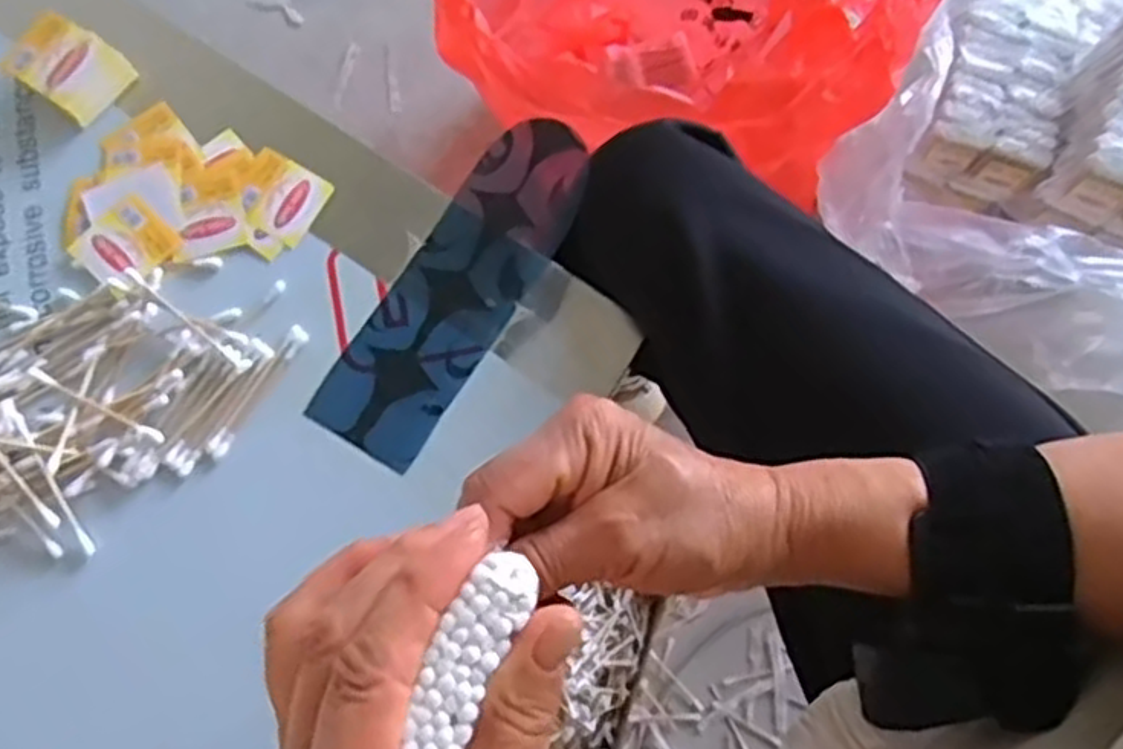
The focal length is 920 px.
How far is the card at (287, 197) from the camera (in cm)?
48.4
